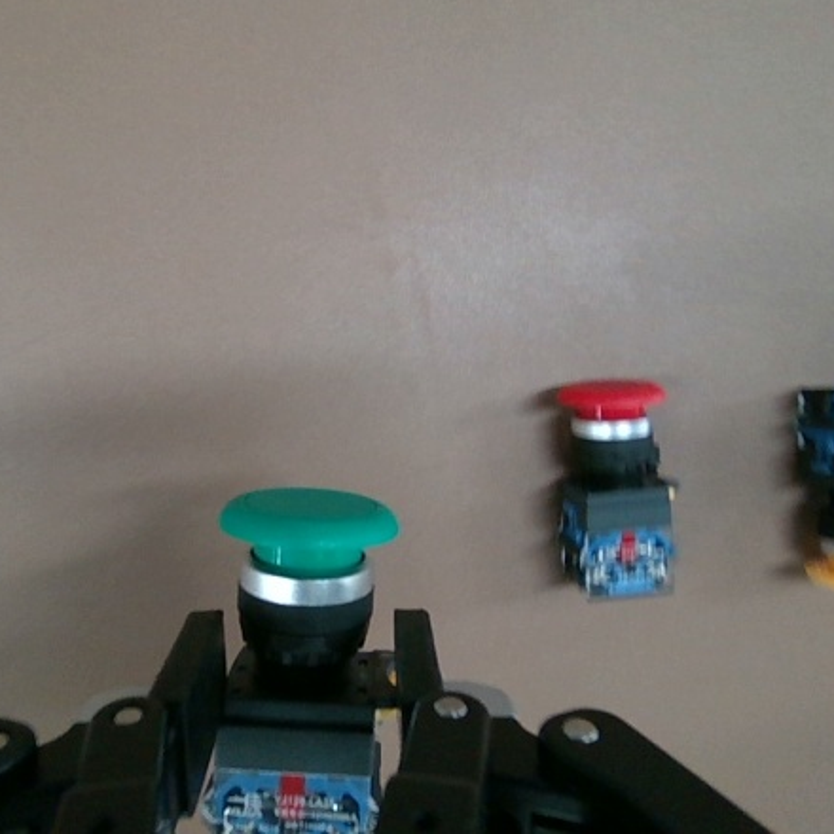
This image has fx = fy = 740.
Vertical direction in the photo, the green-capped button at column 306, row 531 to the red-capped button at column 605, row 398: up.
Pushing the red-capped button at column 605, row 398 to the green-capped button at column 306, row 531 moves it, in depth from the camera, closer
Moving the red-capped button at column 605, row 398 over to the green-capped button at column 306, row 531 requires a horizontal shift in the frame to the left.
